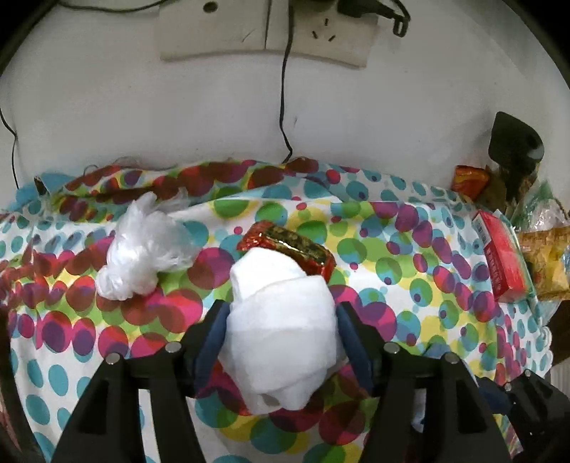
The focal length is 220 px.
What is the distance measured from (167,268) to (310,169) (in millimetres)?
155

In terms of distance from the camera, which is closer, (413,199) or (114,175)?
(114,175)

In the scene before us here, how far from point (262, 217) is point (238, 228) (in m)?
0.019

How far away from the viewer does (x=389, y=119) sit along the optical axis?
0.174 meters

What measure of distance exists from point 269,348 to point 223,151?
18.2 cm

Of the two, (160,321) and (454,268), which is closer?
(160,321)

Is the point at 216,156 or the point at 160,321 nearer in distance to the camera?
the point at 160,321

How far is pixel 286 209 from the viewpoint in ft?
0.524

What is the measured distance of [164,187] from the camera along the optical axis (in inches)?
6.33

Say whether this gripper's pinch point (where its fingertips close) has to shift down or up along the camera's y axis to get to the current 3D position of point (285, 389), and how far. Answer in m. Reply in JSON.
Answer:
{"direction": "down", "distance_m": 0.026}

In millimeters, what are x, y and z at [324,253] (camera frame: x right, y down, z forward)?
(27, 5, 137)

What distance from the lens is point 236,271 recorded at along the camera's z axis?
0.112 meters

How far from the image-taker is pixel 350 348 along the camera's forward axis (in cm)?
8.6

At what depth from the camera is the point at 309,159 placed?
0.684ft

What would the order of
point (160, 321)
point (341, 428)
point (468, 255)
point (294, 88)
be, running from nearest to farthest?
point (341, 428) < point (160, 321) < point (294, 88) < point (468, 255)

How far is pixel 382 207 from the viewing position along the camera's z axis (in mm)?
161

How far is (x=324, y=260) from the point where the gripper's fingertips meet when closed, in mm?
37

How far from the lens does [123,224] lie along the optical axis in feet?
0.323

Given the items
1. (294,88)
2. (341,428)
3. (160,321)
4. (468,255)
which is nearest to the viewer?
(341,428)

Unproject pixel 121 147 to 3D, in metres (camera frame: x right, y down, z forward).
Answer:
(-0.165, -0.102, 0.164)

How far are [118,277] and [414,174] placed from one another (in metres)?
0.313

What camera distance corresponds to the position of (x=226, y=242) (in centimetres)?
15.3

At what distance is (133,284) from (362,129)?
229 mm

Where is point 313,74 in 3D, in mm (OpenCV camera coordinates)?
(27, -143, 140)

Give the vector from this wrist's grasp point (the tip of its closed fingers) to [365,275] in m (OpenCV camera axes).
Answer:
(0.061, -0.013, 0.018)

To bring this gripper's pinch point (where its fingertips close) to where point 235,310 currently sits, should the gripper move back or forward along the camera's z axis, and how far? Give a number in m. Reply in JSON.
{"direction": "back", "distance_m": 0.030}

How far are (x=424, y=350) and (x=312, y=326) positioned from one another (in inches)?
3.88
